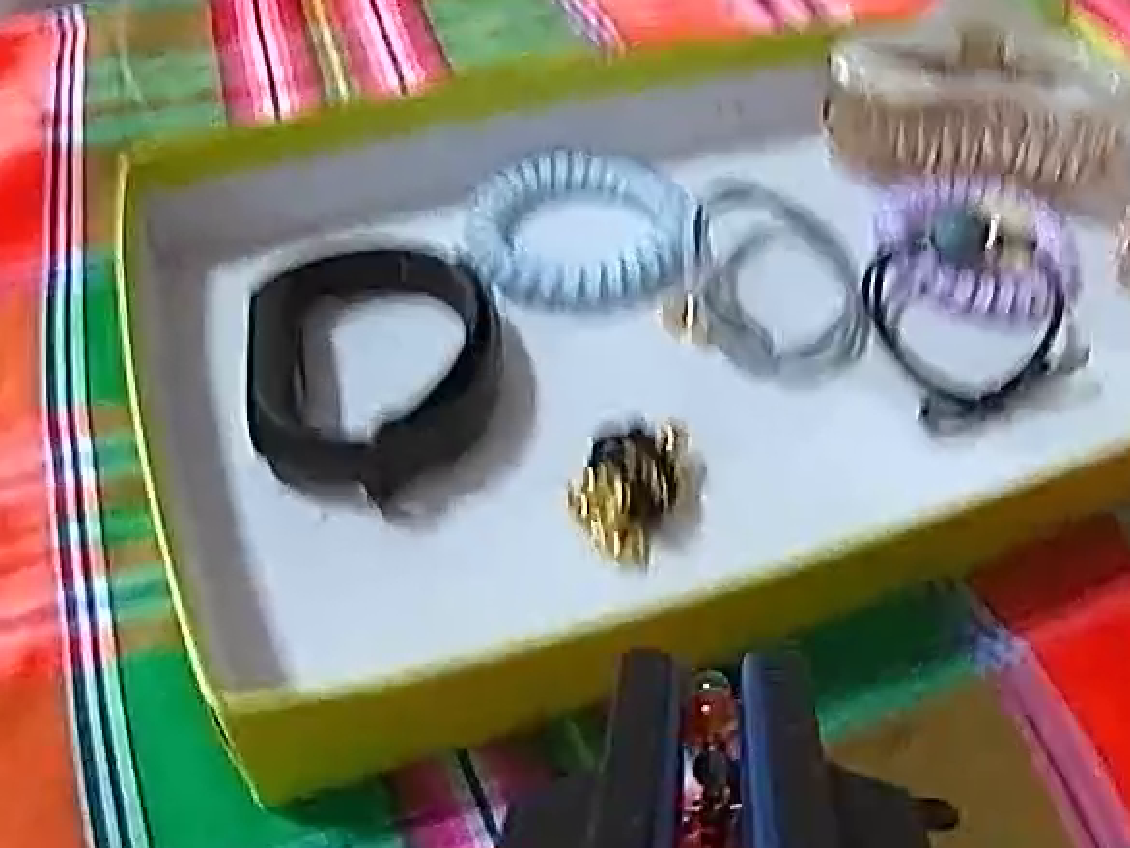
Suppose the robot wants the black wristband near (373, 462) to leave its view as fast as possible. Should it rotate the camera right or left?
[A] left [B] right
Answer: B
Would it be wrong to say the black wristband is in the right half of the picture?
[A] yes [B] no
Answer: A
